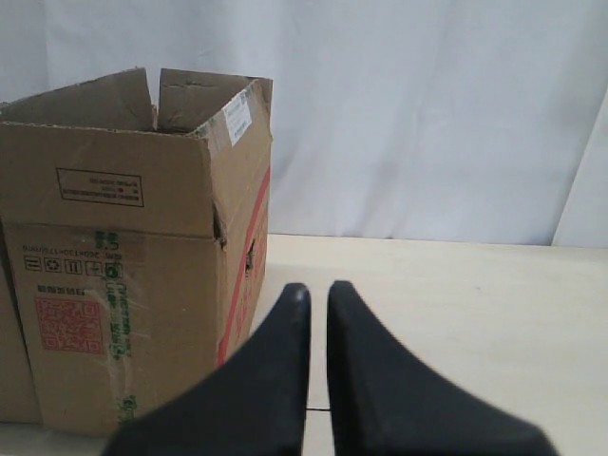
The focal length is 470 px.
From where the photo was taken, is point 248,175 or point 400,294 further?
point 400,294

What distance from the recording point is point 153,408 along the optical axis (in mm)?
337

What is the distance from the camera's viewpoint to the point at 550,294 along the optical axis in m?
0.572

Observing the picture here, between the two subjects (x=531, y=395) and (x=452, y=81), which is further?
(x=452, y=81)

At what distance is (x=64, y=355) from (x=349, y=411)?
30.5cm

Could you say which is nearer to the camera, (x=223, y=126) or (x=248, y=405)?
(x=248, y=405)

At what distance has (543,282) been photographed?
0.601m

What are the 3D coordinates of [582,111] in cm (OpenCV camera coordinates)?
(37.0, -12.9, 62.5)

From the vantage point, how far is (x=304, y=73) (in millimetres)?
595

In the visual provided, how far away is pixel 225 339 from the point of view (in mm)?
338

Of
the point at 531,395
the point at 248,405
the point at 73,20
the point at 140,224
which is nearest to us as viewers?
the point at 248,405

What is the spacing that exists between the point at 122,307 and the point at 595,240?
681 millimetres

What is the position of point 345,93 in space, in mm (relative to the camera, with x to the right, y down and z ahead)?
(55, -149, 606)

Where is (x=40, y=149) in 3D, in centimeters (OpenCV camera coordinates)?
(-14.2, -3.2, 25.6)

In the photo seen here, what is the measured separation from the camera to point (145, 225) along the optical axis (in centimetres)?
27.8

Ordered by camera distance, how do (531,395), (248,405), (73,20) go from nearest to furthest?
1. (248,405)
2. (531,395)
3. (73,20)

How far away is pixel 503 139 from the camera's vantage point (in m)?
0.637

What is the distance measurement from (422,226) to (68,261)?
51.1cm

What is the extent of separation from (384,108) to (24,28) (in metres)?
0.452

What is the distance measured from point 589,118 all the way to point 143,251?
1.987 feet

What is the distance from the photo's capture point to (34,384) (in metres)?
0.333

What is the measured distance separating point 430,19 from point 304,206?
0.953 feet

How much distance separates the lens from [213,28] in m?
0.571
